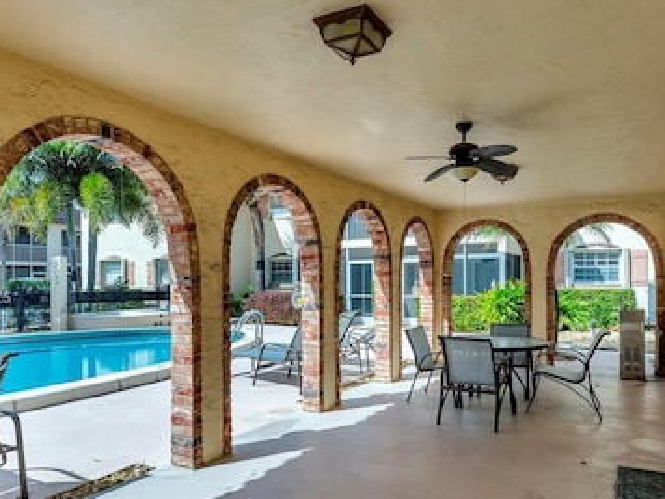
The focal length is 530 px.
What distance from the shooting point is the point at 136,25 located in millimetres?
2760

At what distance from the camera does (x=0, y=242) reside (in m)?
20.2

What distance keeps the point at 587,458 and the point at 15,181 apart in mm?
13686

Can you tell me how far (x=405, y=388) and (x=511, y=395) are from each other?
1.65 m

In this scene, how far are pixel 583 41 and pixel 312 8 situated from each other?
146 cm

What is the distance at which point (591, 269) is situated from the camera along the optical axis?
1686cm

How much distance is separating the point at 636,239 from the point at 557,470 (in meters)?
14.5

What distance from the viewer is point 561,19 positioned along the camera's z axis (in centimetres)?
261

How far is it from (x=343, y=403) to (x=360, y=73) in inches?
153

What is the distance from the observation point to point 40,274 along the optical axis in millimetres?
25528

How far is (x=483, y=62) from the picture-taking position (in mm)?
3132

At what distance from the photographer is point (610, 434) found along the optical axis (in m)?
4.50

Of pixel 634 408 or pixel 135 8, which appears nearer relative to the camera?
pixel 135 8

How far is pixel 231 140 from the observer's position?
463 centimetres

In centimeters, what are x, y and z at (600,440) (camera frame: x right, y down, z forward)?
(235, 167, 434)

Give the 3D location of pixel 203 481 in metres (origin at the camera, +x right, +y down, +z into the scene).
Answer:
(-0.90, 1.66, 3.69)

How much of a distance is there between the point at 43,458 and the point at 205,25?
3.51 metres

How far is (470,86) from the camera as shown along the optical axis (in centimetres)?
351

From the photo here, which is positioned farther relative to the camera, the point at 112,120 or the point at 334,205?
the point at 334,205

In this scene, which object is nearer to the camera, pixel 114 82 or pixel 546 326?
pixel 114 82

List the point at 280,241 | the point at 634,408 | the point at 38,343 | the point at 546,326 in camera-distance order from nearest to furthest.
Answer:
the point at 634,408
the point at 546,326
the point at 38,343
the point at 280,241

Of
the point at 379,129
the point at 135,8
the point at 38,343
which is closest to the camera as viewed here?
the point at 135,8

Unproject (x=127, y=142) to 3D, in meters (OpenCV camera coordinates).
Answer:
(-1.34, -0.68, 3.69)
